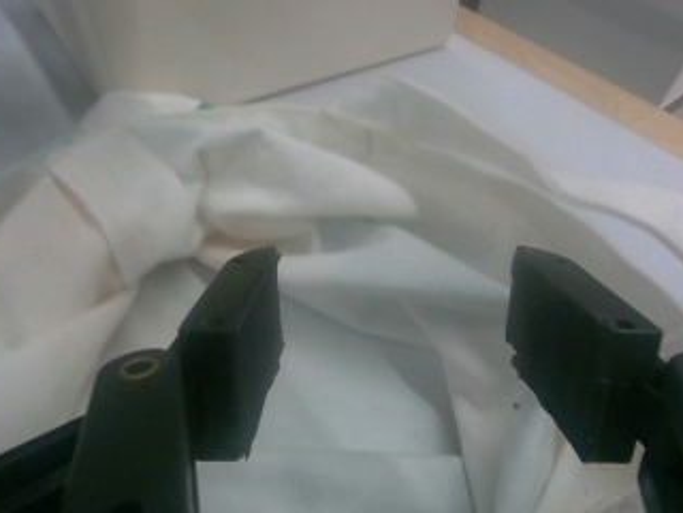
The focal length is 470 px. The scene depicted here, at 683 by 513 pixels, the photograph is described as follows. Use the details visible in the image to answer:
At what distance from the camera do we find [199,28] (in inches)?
10.33

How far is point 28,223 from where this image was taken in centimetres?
16.0

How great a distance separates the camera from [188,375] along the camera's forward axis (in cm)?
7.2

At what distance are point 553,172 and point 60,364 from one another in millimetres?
174

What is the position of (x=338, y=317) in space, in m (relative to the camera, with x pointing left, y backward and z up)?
(0.001, -0.201, -0.026)

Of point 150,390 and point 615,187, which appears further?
point 615,187

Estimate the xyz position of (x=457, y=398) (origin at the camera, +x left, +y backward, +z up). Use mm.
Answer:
(-43, -170, -52)

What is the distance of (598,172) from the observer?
0.30m

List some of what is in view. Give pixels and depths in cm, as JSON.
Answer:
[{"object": "cloth", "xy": [351, 321], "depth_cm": 20.1}]

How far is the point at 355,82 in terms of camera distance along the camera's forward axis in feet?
1.15

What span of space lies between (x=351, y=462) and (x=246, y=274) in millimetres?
109

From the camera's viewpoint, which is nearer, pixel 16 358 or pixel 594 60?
pixel 16 358

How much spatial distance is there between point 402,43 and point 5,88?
28.2cm

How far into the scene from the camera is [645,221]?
140mm

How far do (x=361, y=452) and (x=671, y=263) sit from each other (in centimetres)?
20.5

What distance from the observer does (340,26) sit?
31.8 centimetres

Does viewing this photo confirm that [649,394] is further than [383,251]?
No

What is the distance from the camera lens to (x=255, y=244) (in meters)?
0.20
